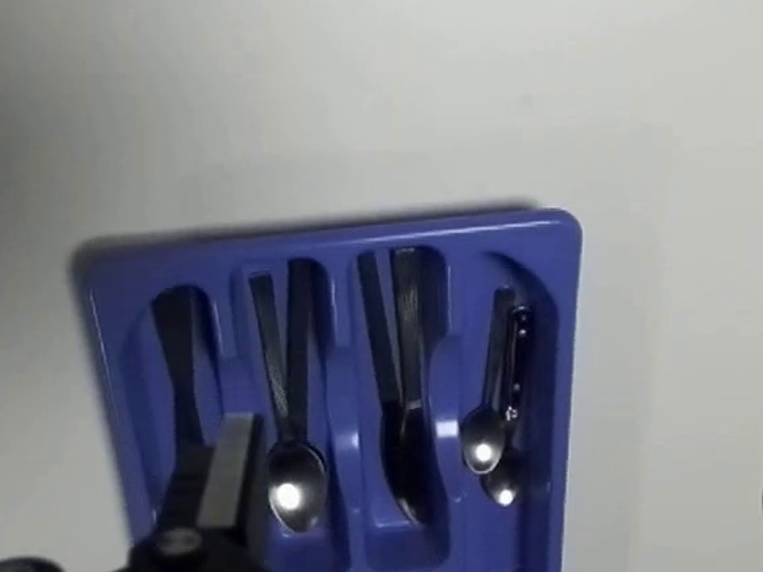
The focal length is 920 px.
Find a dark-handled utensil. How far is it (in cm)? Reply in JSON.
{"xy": [172, 306], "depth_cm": 54.6}
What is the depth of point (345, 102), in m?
0.519
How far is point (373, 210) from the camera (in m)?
0.551
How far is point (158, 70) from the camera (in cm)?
50.1
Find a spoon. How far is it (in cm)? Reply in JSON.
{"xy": [485, 424], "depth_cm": 59.5}
